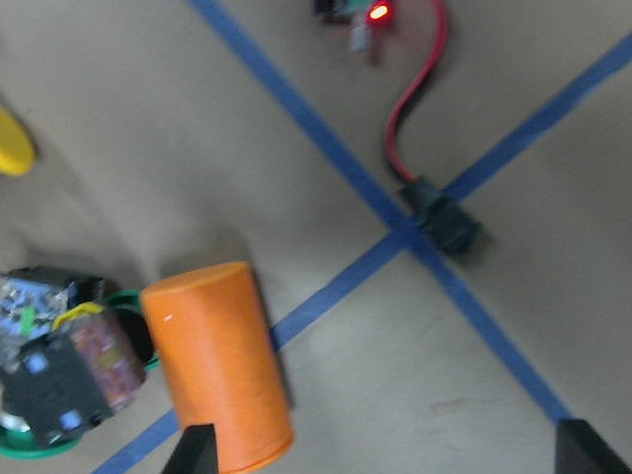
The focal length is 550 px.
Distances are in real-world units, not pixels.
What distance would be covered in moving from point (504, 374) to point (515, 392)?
10 mm

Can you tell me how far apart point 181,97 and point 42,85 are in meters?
0.062

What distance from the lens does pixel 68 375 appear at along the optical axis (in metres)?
0.197

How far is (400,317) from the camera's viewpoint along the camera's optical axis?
257 millimetres

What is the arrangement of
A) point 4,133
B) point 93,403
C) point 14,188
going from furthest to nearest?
point 14,188 → point 4,133 → point 93,403

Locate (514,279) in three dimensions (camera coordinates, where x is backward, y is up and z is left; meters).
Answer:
(-0.253, -0.020, -0.091)

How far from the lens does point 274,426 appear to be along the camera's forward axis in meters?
0.232

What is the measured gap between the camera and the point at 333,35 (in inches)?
9.62

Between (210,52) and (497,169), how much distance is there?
13.9cm

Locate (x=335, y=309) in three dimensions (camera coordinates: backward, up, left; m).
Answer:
(-0.259, -0.034, -0.009)

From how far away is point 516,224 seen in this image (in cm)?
25.0

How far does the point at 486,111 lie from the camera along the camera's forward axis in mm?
245

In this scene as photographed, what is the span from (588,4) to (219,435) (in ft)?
0.793

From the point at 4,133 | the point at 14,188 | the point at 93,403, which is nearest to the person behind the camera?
the point at 93,403

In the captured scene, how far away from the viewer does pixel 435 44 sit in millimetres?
242

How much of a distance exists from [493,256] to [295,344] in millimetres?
101

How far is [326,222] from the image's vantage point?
0.254m

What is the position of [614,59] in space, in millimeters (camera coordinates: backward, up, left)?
(-240, 79, -132)

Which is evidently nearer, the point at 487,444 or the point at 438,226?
the point at 438,226

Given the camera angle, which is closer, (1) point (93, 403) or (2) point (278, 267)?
(1) point (93, 403)

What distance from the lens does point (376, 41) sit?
9.60 inches

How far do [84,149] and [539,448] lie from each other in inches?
9.99

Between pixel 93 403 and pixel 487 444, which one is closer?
pixel 93 403
